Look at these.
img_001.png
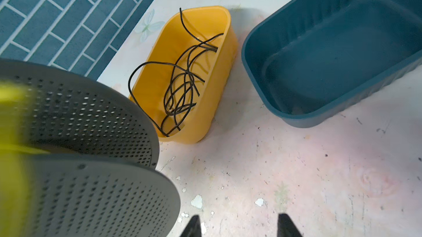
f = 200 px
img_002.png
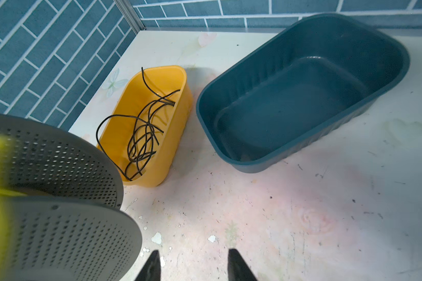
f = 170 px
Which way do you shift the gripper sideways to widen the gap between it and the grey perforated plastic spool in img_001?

right

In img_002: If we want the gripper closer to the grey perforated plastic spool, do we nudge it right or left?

left

